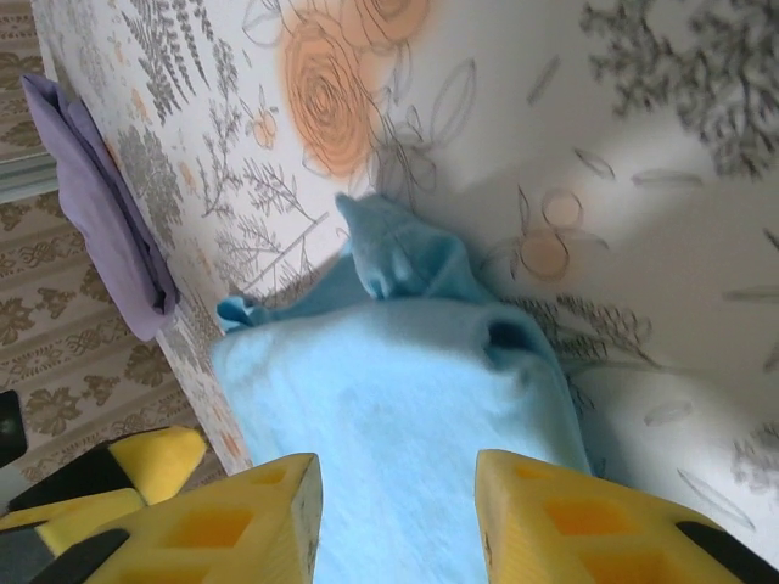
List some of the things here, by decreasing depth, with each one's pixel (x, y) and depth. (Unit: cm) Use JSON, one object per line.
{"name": "purple folded cloth", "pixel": [94, 195], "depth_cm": 40.3}
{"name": "light blue cloth", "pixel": [399, 366], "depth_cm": 12.6}

